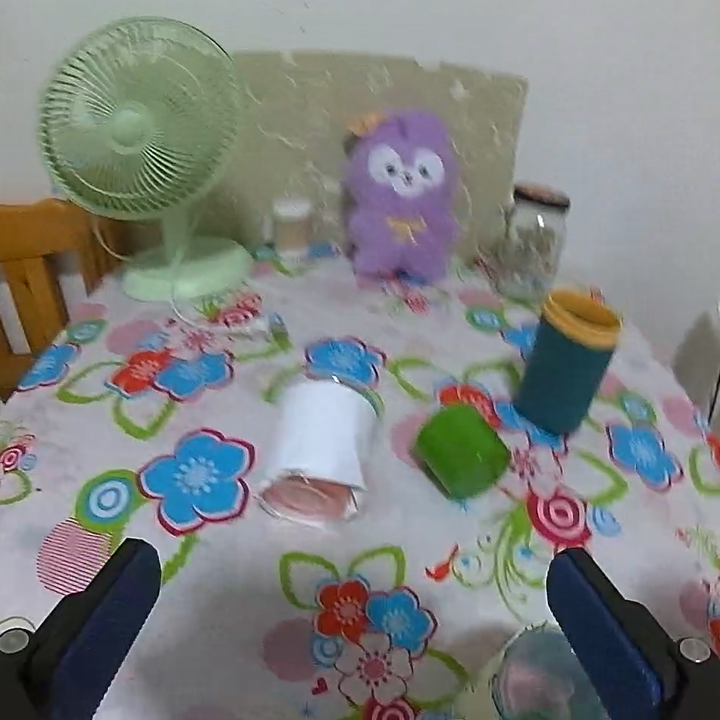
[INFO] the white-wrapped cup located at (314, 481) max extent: 92 mm
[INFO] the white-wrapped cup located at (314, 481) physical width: 52 mm
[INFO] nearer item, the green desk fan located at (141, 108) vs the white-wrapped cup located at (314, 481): The white-wrapped cup
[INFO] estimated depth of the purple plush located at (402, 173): 504 mm
